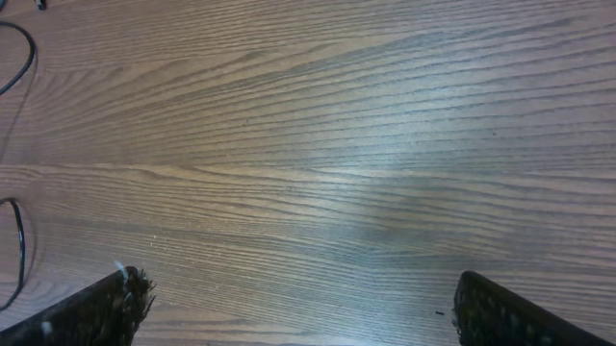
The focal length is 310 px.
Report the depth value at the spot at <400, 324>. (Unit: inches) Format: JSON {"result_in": 11.4}
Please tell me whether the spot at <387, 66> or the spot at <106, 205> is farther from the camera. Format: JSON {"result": "spot at <106, 205>"}
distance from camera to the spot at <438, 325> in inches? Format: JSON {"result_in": 11.0}
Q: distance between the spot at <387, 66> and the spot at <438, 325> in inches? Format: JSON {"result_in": 9.4}
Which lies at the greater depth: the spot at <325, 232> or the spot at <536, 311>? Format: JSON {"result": "spot at <325, 232>"}
